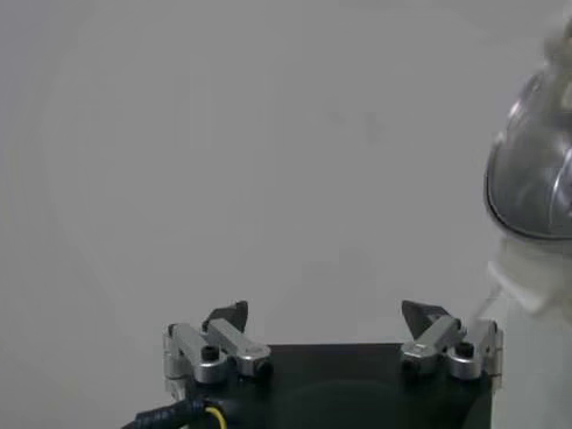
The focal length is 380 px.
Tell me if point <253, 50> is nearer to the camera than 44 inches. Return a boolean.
true
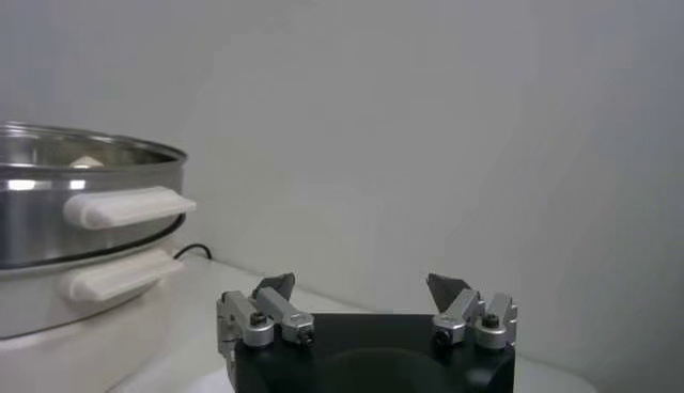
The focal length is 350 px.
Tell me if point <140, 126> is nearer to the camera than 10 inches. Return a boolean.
false
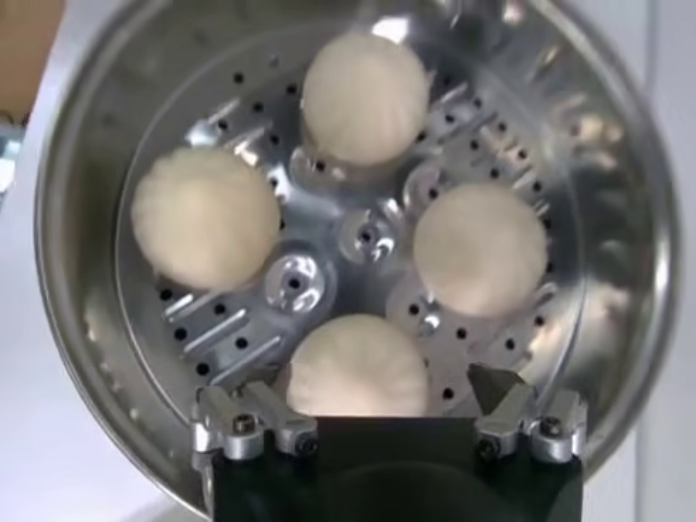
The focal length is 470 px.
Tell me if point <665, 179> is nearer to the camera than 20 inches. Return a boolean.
true
